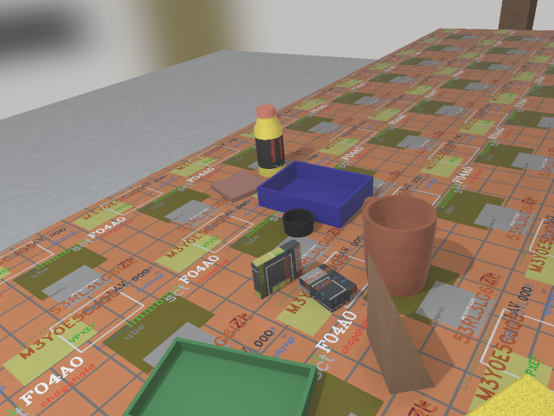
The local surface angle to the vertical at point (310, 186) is 90°.
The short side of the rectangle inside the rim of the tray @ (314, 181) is 9.3 cm.
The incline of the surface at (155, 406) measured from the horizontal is 0°.
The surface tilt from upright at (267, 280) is 0°.
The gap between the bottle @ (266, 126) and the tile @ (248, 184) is 1.6 cm.
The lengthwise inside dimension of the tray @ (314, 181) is 12.6 cm.
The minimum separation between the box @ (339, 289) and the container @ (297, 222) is 8.2 cm.
